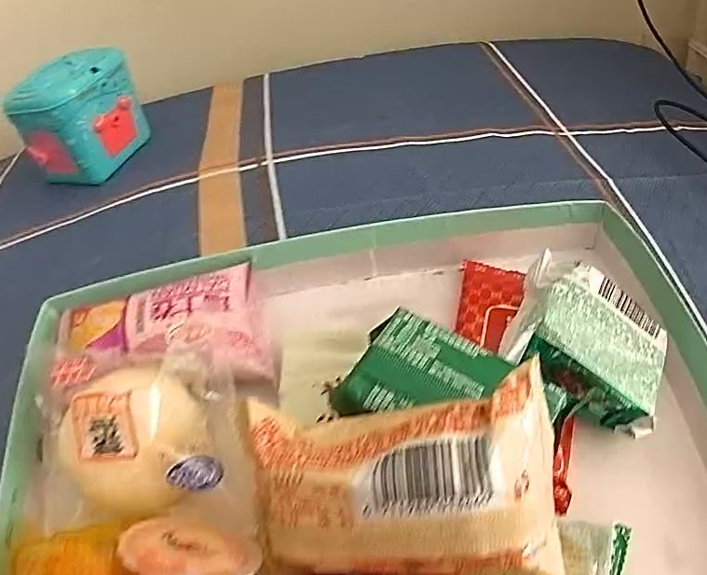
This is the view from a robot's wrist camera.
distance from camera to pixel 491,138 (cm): 36.5
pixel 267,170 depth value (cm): 35.5
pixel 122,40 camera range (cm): 45.7
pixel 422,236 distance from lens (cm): 27.4
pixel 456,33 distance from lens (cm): 50.0
